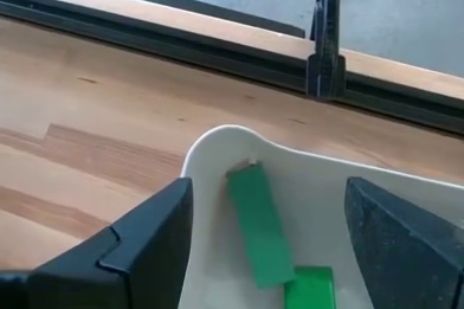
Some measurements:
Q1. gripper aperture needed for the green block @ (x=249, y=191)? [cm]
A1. 2.5 cm

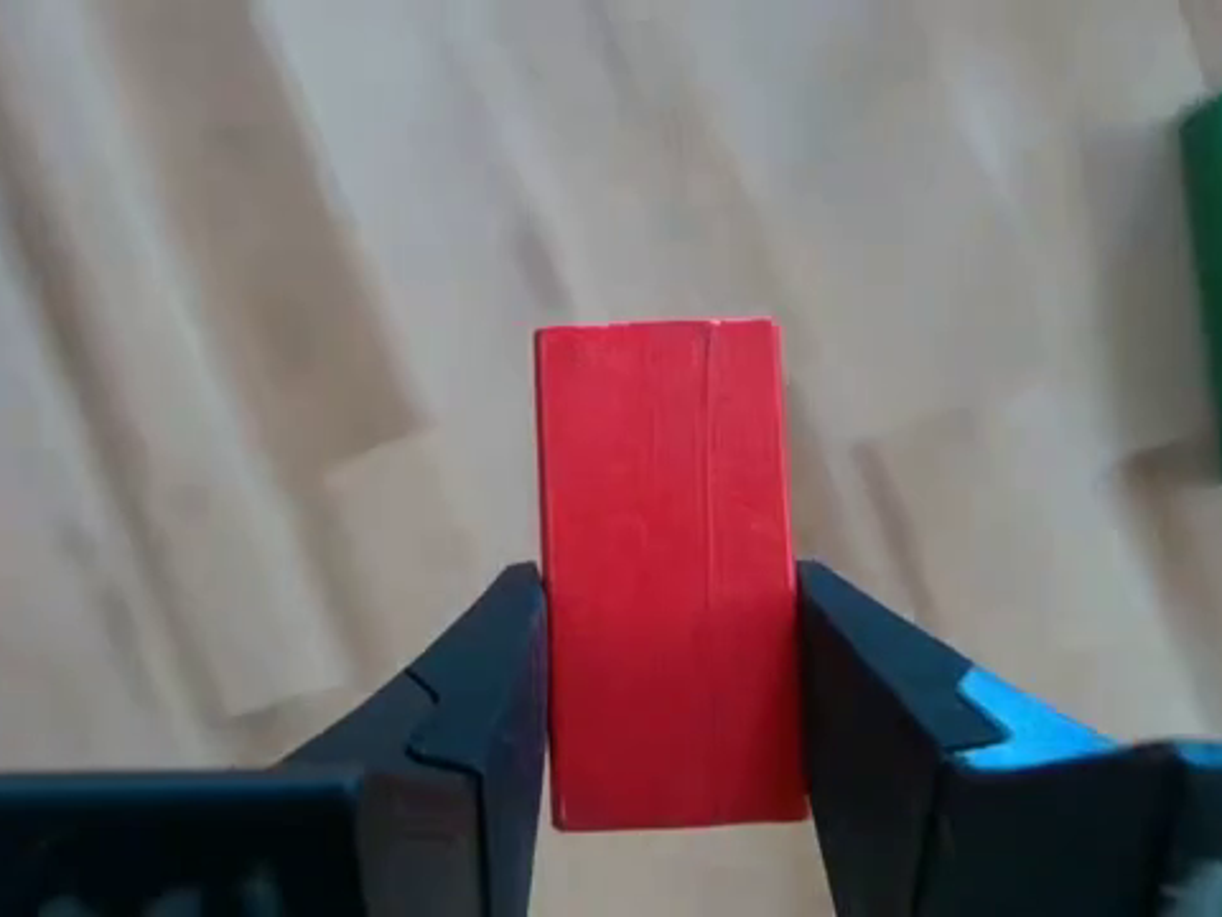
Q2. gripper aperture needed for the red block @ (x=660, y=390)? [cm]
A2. 2.8 cm

